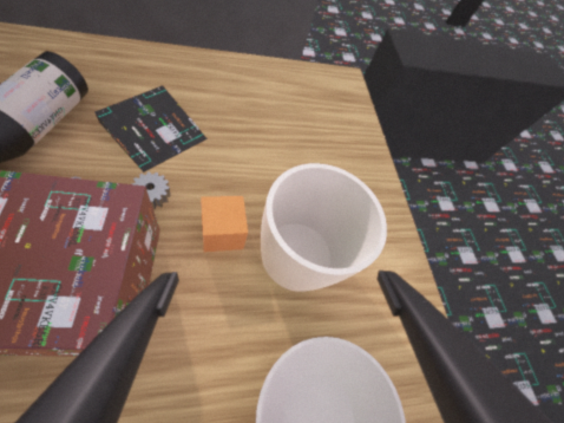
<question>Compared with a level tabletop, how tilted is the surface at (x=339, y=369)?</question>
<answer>42 degrees.</answer>
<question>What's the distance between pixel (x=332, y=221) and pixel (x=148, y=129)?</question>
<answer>22.8 centimeters.</answer>
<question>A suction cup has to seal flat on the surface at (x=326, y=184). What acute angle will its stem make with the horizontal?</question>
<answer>4 degrees.</answer>
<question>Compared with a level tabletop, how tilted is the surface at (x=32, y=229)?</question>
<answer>0 degrees.</answer>
